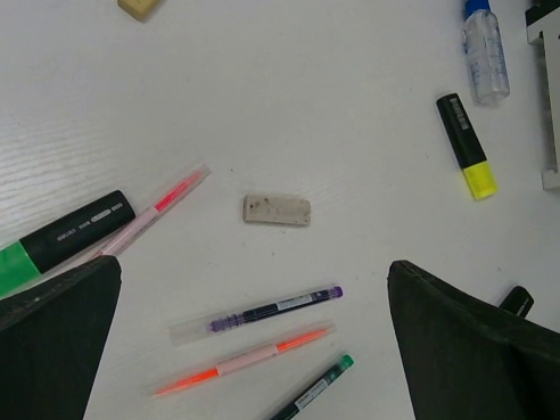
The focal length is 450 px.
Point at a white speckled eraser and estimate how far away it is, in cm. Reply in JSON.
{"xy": [276, 210], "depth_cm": 35.1}
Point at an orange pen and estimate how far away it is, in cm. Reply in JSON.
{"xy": [244, 360], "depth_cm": 33.0}
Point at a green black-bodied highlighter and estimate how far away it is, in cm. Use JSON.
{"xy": [44, 248], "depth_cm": 28.9}
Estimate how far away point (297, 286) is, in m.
0.36
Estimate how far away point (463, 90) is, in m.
0.45
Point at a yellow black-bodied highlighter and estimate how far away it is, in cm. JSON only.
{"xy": [467, 147], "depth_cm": 42.1}
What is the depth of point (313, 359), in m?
0.35
